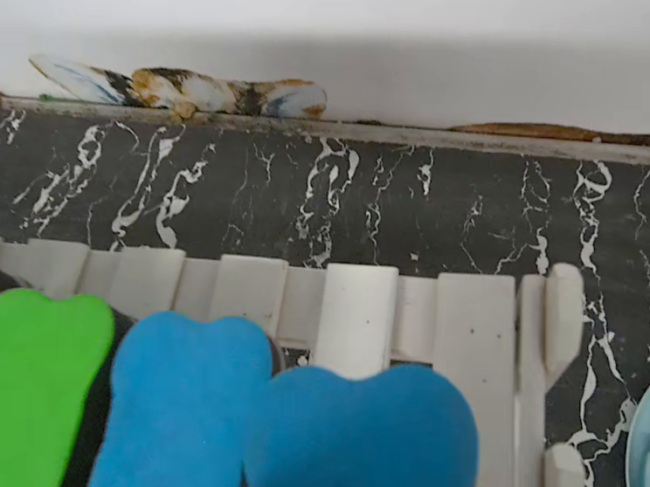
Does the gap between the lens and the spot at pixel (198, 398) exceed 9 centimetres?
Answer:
Yep
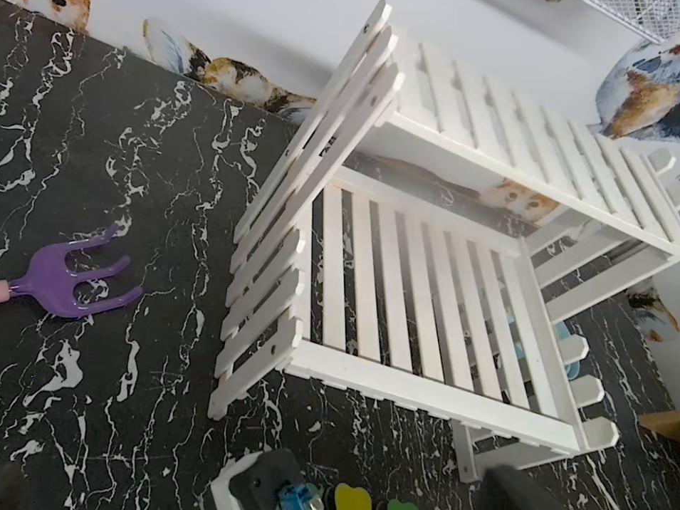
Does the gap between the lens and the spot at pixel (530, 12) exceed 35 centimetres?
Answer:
Yep
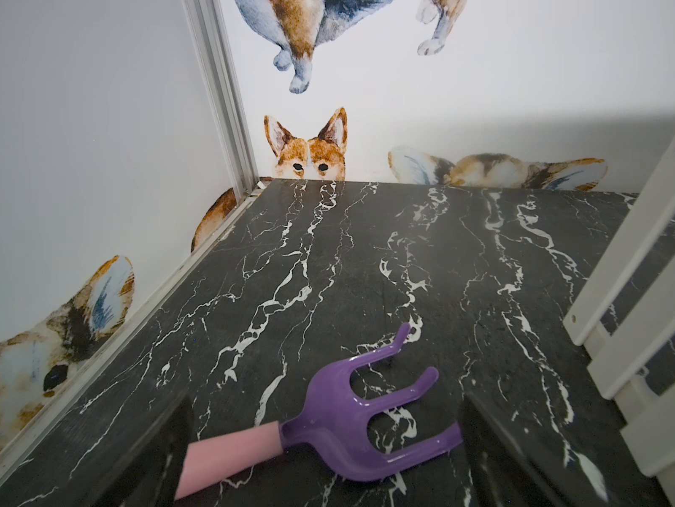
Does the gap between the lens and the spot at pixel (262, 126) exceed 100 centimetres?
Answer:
Nope
